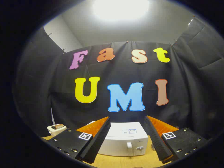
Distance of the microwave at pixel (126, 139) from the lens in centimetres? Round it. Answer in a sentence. The range from the camera to the microwave at pixel (126, 139) is 26 cm.
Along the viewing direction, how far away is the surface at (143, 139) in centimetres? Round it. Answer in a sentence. The surface at (143, 139) lies at roughly 24 cm from the camera.
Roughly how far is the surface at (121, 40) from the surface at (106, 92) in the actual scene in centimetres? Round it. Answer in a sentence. The segment joining the surface at (121, 40) and the surface at (106, 92) has a length of 200 cm.
